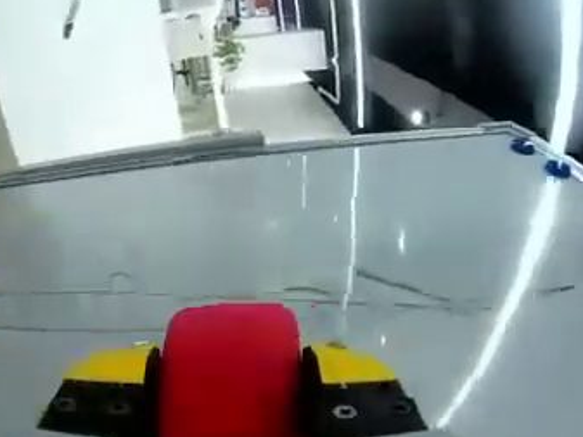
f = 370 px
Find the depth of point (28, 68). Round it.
15 in
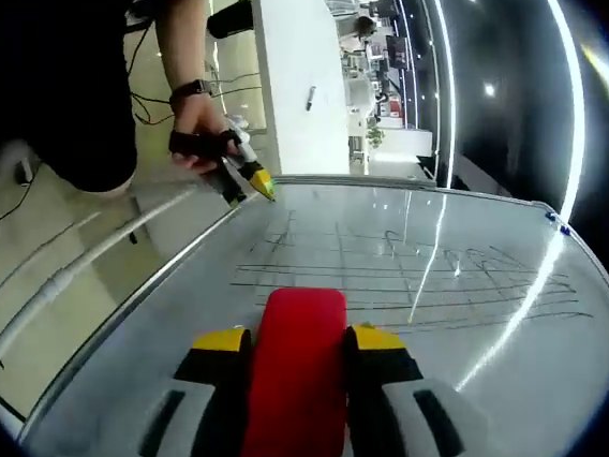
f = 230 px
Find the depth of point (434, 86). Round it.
155 in
